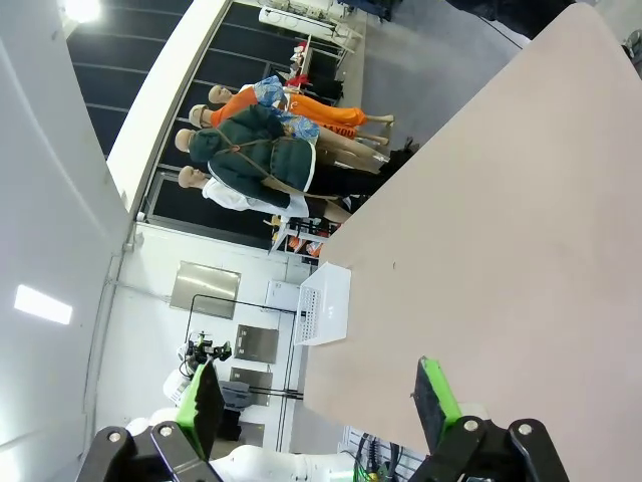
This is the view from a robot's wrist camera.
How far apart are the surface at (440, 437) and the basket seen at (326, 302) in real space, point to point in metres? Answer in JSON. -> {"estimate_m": 1.00}
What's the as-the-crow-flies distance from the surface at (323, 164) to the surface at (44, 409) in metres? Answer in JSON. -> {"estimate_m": 3.12}
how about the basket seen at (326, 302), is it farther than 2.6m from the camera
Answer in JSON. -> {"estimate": false}
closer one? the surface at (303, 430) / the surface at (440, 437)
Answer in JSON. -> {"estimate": "surface at (440, 437)"}
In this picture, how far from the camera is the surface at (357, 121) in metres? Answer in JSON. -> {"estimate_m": 3.07}
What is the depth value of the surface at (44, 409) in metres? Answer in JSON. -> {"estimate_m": 2.30}
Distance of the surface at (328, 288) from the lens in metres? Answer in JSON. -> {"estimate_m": 1.07}
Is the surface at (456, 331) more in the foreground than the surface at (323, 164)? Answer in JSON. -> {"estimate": true}
